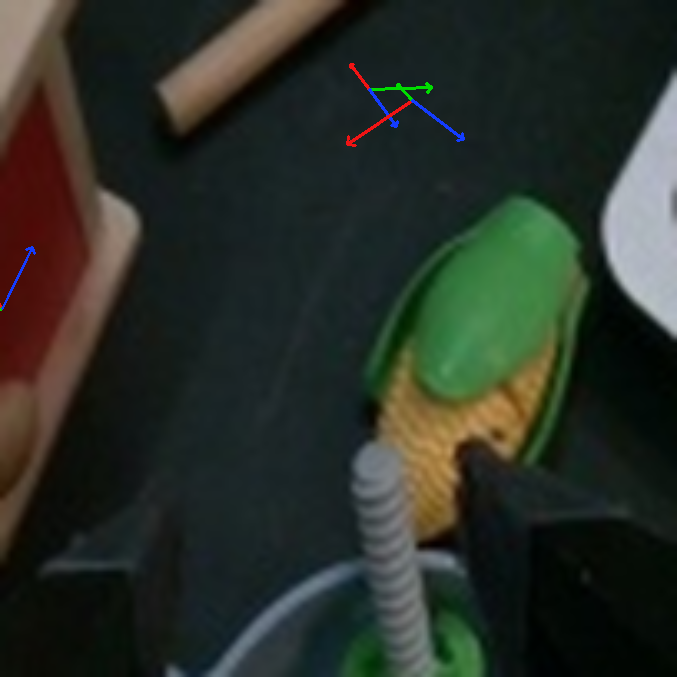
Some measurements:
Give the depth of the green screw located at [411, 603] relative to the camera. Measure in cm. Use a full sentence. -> Along the camera's viewing axis, the green screw located at [411, 603] is 23.3 centimetres out.
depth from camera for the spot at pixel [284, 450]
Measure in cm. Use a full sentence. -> In camera coordinates, the spot at pixel [284, 450] has a depth of 30.7 centimetres.
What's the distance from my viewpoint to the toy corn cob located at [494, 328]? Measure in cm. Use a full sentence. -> In camera coordinates, the toy corn cob located at [494, 328] has a depth of 28.1 centimetres.
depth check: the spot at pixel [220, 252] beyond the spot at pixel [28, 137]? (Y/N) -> Y
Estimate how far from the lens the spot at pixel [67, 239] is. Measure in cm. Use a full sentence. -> Along the camera's viewing axis, the spot at pixel [67, 239] is 28.5 centimetres out.
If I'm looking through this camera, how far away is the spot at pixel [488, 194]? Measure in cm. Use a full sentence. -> In camera coordinates, the spot at pixel [488, 194] has a depth of 33.8 centimetres.
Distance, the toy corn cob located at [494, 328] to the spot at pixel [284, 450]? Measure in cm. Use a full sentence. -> The distance of the toy corn cob located at [494, 328] from the spot at pixel [284, 450] is about 7.1 centimetres.
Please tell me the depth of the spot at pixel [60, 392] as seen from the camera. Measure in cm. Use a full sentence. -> In camera coordinates, the spot at pixel [60, 392] has a depth of 29.5 centimetres.
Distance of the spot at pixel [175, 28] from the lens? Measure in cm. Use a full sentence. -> The camera sees the spot at pixel [175, 28] at a depth of 35.0 centimetres.
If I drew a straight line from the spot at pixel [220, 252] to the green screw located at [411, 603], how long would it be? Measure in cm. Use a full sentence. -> The distance from the spot at pixel [220, 252] to the green screw located at [411, 603] is 12.7 centimetres.
